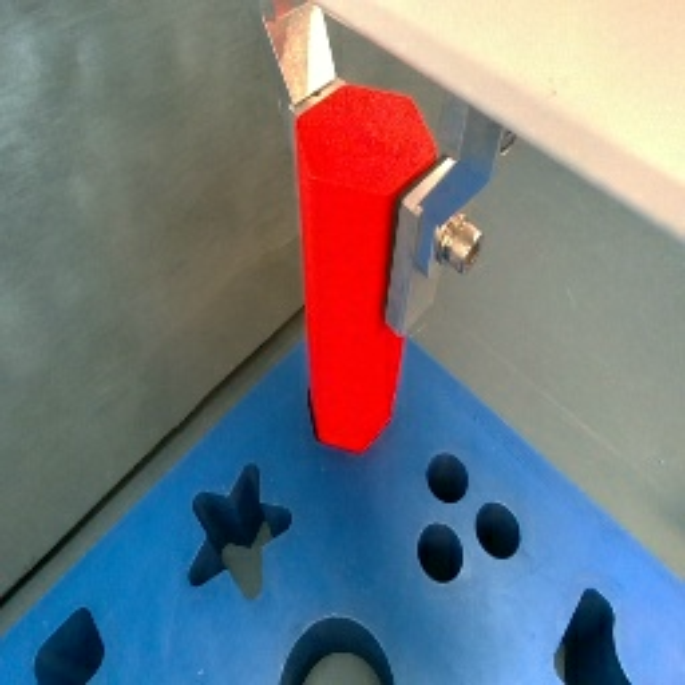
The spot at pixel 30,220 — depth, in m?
Its depth is about 0.224 meters.

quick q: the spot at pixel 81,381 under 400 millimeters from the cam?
yep

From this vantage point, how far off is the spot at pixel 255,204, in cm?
Close to 28.8 centimeters.

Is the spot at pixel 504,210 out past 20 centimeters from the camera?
yep

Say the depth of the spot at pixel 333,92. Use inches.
I'd estimate 5.2 inches.

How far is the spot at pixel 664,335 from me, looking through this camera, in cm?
Its depth is about 28.5 centimeters.

